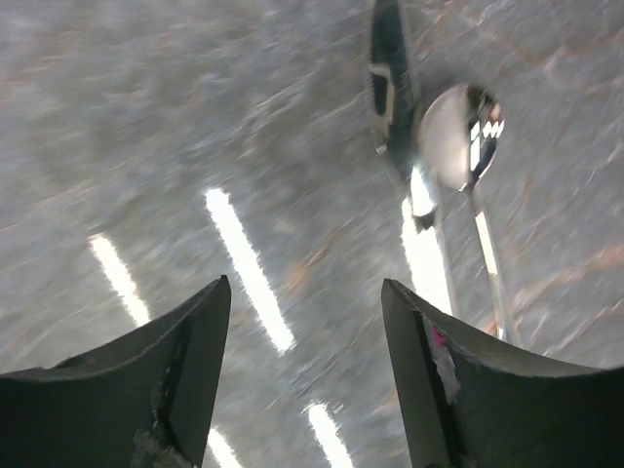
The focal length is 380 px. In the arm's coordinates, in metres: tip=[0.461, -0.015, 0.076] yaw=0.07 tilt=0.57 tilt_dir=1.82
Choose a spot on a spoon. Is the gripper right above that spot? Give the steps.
Spoon: pixel (459, 136)
Where the gripper would land: (318, 241)
Offset right in the picture ≈ 0.067 m
Offset up in the picture ≈ 0.054 m
Picture right, in the arm's axes = (cos(yaw), sin(yaw)) = (cos(0.07), sin(0.07)) = (0.998, 0.070)
Picture up, in the arm's axes = (-sin(yaw), cos(yaw)) = (-0.070, 0.998)
Move = offset right × picture right + offset up × picture up = 0.067 × (0.998, 0.070) + 0.054 × (-0.070, 0.998) = (0.063, 0.059) m
Target = tip + move = (0.461, -0.015) + (0.063, 0.059) = (0.524, 0.044) m
Distance to move = √(0.063² + 0.059²) = 0.086 m
Lined up (within 0.02 m)? 0.086 ≥ 0.02, so no
